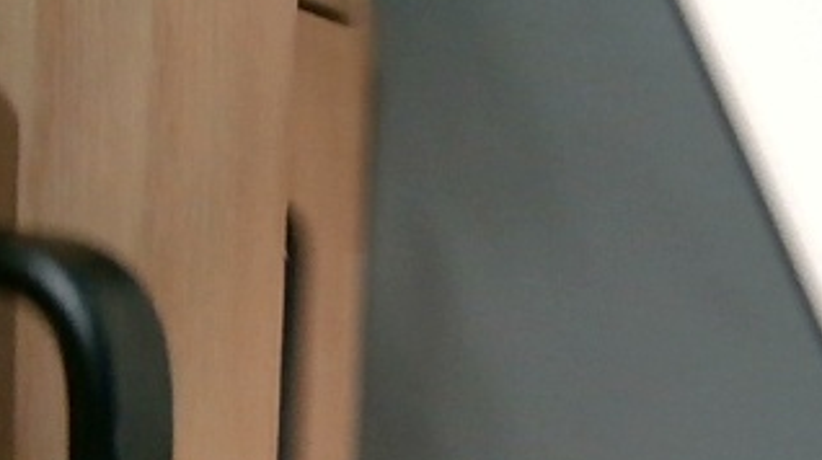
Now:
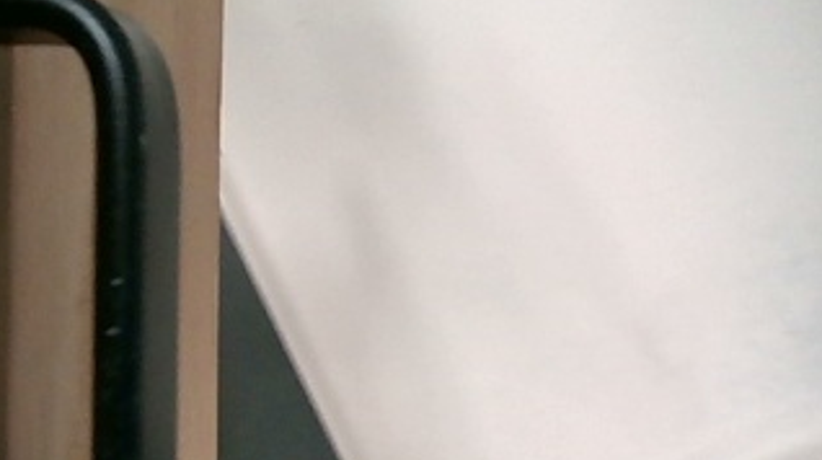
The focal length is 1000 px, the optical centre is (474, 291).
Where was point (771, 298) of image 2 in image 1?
out of view
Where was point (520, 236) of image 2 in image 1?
out of view
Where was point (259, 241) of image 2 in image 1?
out of view
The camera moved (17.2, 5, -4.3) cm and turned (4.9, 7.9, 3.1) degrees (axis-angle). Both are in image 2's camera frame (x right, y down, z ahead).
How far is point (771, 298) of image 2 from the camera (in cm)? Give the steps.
In image 1: out of view, so can't triangulate
Depth ≈ 38.2 cm
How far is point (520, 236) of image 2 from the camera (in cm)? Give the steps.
In image 1: out of view, so can't triangulate
Depth ≈ 39.7 cm
